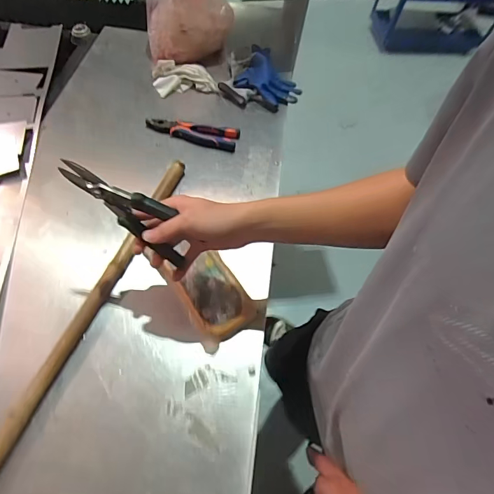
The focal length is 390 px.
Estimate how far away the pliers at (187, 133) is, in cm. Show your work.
Edge pixels: (145, 122), (237, 140)
True span across the view: about 19.3 cm
Apparent span = sqrt((237 - 145)^2 + (140 - 122)^2) = 94 px
Distance from the camera = focal length * true span / apparent span = 390 * 19.3 / 94 = 80.1 cm
